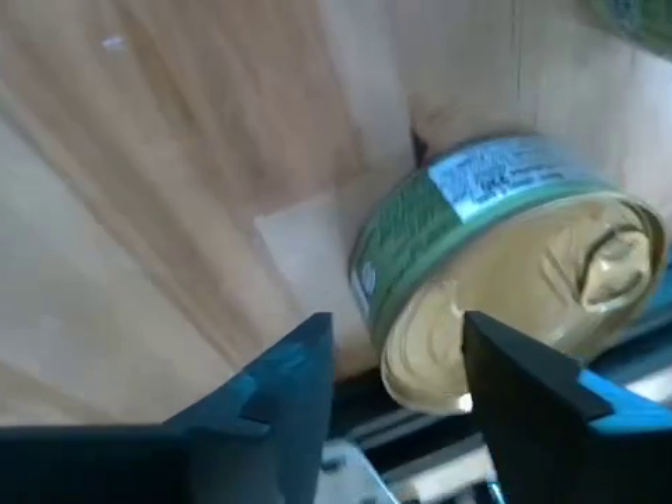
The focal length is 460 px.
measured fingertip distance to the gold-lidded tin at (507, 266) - 0.032 m.
